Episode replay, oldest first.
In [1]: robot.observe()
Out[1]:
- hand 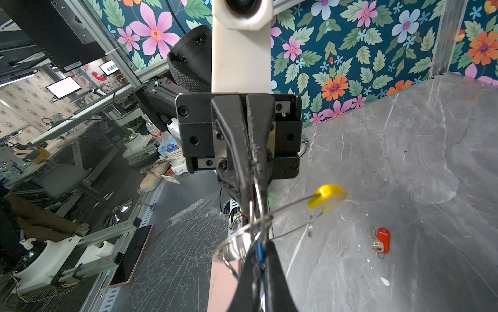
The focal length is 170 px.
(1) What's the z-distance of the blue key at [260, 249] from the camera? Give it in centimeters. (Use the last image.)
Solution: 7.7 centimeters.
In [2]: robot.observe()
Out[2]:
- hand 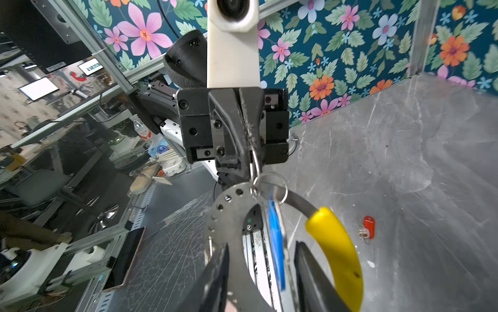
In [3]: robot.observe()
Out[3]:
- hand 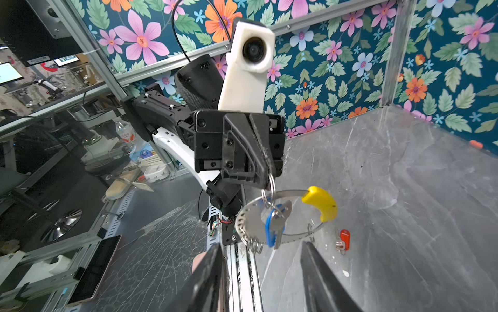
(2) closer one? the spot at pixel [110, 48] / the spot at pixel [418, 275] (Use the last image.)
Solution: The spot at pixel [418, 275].
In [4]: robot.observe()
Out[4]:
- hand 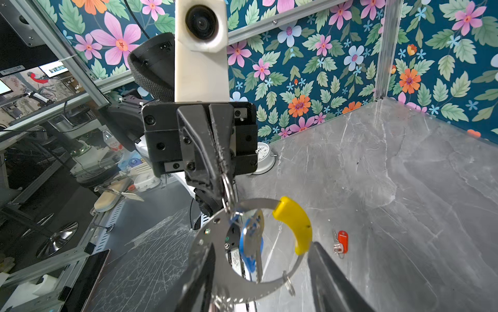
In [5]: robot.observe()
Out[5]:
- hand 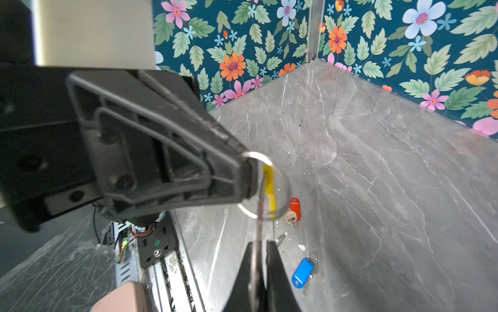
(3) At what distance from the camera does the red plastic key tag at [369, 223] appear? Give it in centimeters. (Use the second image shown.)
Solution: 38.2 centimeters.
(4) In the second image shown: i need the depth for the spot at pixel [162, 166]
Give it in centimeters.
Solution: 79.5 centimeters.
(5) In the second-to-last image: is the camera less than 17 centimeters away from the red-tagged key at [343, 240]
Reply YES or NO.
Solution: NO.
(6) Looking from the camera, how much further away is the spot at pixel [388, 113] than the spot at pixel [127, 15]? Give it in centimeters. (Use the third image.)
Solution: 23.7 centimeters.
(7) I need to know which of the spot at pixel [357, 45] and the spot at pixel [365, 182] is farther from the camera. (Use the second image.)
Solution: The spot at pixel [357, 45].
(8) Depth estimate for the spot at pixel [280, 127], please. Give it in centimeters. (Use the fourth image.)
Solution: 79.6 centimeters.
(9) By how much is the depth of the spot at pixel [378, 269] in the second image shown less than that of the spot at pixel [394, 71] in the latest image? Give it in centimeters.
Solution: 23.2 centimeters.
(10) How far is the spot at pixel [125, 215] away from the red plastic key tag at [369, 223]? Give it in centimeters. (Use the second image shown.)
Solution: 84.7 centimeters.
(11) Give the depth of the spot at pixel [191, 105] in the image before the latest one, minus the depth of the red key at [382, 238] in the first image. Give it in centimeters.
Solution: -20.7 centimeters.
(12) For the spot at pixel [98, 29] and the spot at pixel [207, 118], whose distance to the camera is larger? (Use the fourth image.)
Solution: The spot at pixel [98, 29].
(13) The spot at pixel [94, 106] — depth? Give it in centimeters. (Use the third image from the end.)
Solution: 66.1 centimeters.
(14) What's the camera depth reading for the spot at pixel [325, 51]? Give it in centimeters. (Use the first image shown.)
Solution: 61.1 centimeters.
